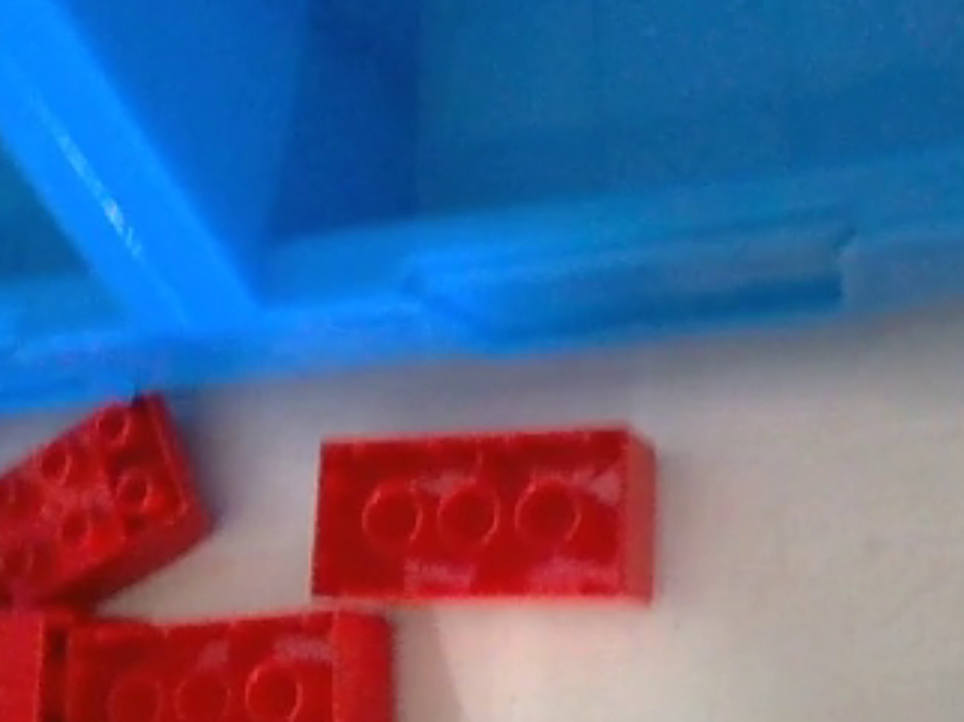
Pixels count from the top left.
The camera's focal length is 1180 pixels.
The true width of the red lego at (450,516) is 3 centimeters.
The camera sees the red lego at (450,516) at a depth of 22 centimeters.
